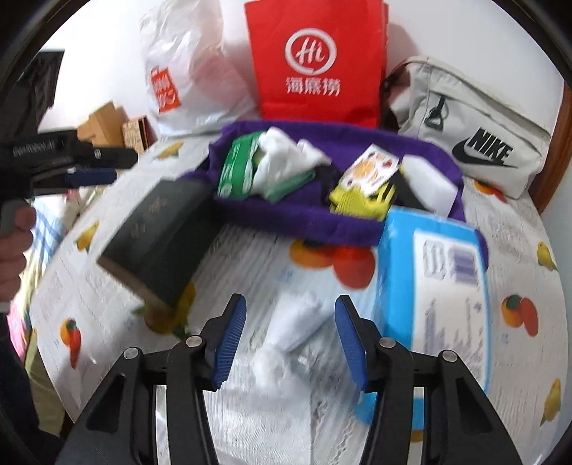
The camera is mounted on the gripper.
[request] Compute the depth of the red paper bag seen at (314, 57) in camera coordinates. Tell me briefly.
[reply] Roughly 25.7 centimetres.
[request] Let me know how far beyond the dark book seen at (157, 232) the green packet seen at (233, 166) sits along the viewing direction. Tell me briefly.
[reply] Around 10.9 centimetres, I think.
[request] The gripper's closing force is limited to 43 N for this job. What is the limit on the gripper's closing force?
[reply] 43 N
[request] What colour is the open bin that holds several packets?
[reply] The open bin is purple.
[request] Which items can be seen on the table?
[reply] The table holds an open bin of packets, a black box, a blue and white box, a red bag, a pale bag with a dark print, and some clear plastic.
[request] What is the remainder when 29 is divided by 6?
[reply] The remainder is 5.
[request] Say which is more distant from the camera: the spot seen at (282, 150) or the blue box seen at (432, 297). Answer in a sentence.
[reply] I think the spot seen at (282, 150).
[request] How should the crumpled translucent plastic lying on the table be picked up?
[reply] It should be pinched gently at a raised fold and lifted slowly, as it is thin and flexible.
